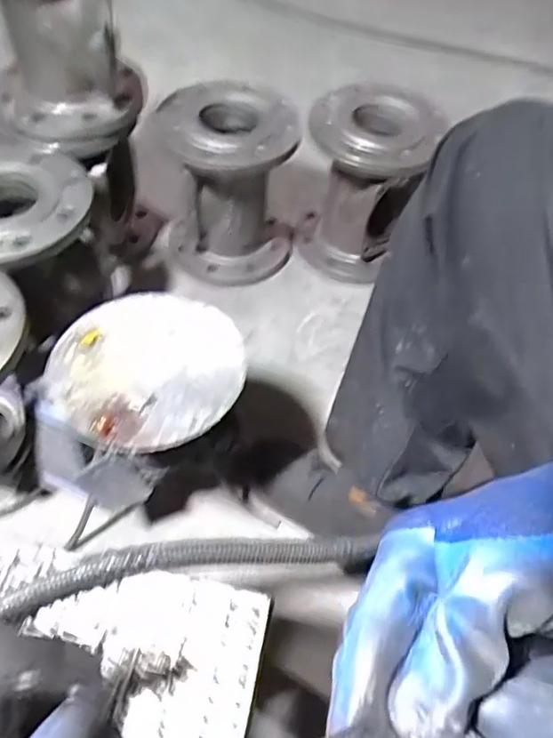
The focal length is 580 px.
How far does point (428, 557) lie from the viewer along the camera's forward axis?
0.714 ft

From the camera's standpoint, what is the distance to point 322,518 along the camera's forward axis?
61.9 centimetres

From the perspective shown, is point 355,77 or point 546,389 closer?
point 546,389

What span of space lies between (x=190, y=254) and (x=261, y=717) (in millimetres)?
630

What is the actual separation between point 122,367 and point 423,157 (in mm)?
496

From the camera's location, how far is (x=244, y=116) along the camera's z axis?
806mm

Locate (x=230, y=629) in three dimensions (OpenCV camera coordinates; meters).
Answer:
(-0.033, 0.189, 0.424)

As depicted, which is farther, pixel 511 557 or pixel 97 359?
pixel 97 359

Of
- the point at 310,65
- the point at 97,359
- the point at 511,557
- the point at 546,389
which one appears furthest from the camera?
the point at 310,65

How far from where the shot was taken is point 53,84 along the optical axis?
69.7cm

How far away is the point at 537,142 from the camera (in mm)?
375

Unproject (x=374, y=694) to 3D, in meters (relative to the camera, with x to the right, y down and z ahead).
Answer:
(0.033, 0.109, 0.196)

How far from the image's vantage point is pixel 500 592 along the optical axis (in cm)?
19.1

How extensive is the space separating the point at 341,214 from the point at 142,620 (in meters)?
0.615

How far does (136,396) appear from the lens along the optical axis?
0.493 meters

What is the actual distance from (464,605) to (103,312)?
44.0cm

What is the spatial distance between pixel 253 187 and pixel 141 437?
44.3 cm

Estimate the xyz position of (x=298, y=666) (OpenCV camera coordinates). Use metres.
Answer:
(0.022, 0.305, 0.598)

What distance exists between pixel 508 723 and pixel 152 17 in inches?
56.74

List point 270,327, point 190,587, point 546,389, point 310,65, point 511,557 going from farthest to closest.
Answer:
point 310,65 → point 270,327 → point 190,587 → point 546,389 → point 511,557

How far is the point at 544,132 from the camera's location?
0.375 m

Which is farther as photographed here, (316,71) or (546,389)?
(316,71)

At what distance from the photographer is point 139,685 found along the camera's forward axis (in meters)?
0.406
